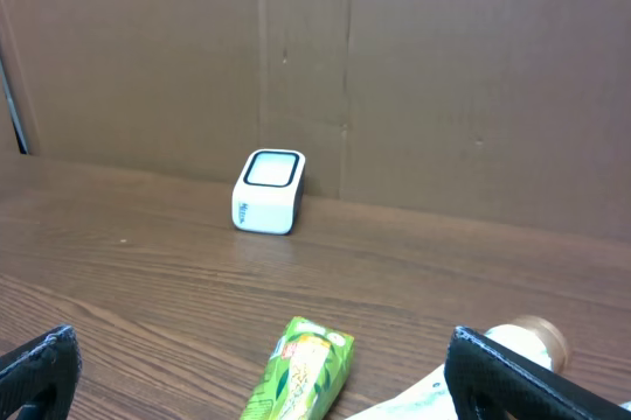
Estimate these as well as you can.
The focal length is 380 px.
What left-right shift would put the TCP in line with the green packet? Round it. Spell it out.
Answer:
right: three centimetres
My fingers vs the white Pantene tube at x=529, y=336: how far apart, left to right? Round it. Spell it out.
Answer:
right: twenty centimetres
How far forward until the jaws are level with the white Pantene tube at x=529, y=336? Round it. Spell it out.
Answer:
fifteen centimetres
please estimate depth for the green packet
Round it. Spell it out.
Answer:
twenty-six centimetres
